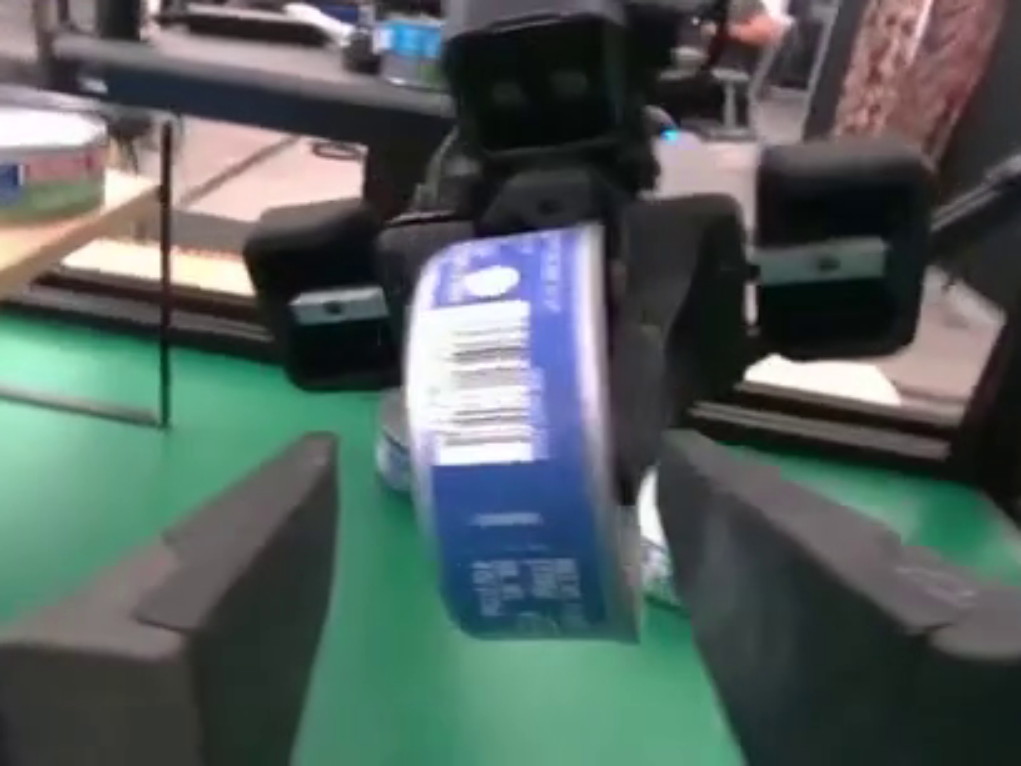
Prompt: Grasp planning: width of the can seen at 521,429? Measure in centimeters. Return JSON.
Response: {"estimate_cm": 3.3}

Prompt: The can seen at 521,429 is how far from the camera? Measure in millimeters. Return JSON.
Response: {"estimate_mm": 136}

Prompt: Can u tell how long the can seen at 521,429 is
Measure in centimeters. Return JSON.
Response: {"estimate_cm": 7.3}

